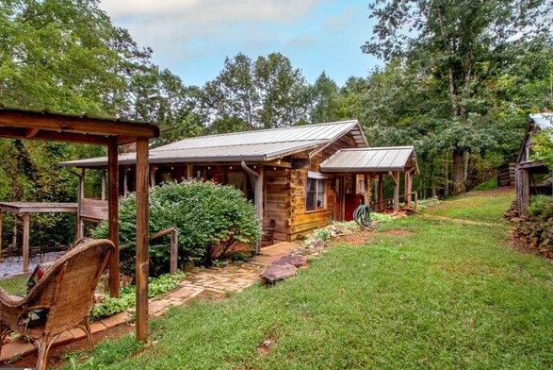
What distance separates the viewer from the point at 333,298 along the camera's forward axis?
3.66 m

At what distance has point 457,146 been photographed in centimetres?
1685

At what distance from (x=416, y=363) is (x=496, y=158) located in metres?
23.6

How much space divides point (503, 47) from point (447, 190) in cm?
981

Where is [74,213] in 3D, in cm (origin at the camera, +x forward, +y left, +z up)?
(1262, 847, -121)

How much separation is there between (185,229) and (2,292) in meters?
2.93

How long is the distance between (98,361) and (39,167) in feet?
41.1

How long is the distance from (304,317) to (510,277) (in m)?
3.23

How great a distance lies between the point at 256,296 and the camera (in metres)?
4.01

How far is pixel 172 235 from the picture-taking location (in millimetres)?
5451

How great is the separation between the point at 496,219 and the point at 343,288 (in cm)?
898

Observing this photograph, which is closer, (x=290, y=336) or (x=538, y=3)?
(x=290, y=336)

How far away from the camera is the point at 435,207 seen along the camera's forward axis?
47.6ft

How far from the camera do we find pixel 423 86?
1927 centimetres

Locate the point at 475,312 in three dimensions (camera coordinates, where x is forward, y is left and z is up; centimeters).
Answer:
(321, -216, -139)

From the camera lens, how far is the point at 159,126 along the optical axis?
10.7 feet

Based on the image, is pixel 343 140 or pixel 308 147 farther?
pixel 343 140

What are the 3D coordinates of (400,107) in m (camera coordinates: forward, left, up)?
(19.74, -8.28, 5.16)

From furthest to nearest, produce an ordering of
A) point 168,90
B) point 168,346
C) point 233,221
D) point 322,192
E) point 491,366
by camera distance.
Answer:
point 168,90 → point 322,192 → point 233,221 → point 168,346 → point 491,366

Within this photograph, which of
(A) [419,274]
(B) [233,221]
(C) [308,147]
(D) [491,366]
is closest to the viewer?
(D) [491,366]

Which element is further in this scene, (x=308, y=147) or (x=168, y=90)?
(x=168, y=90)

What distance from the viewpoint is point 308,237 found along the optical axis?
759 cm

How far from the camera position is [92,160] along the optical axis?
1185 centimetres
